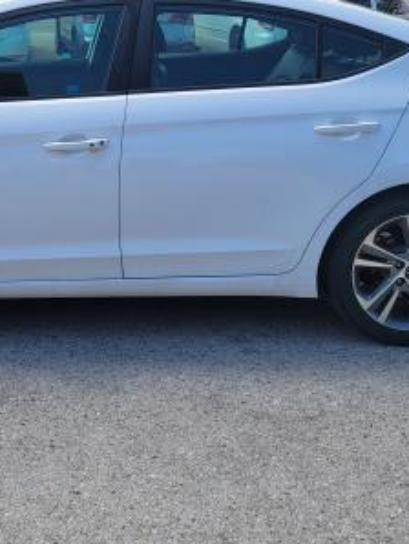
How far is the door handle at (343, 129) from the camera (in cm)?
327.1
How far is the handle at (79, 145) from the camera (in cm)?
322.7
